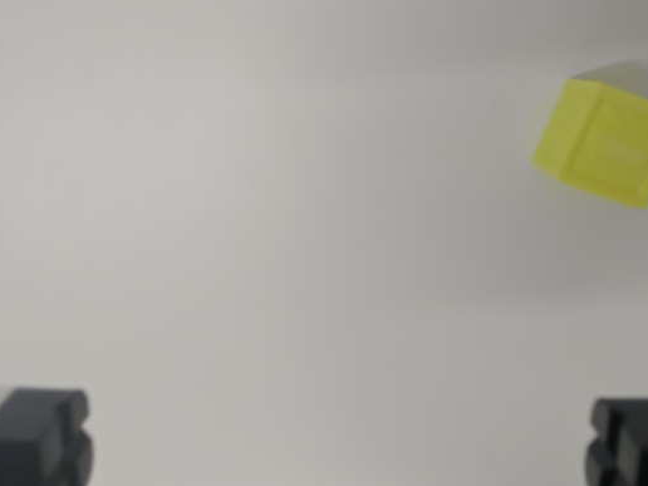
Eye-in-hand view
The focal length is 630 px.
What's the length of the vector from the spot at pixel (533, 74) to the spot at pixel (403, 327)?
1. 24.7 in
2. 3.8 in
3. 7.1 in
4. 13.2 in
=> 3.
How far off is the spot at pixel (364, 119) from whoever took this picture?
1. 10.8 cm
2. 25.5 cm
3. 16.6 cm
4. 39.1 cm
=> 4.
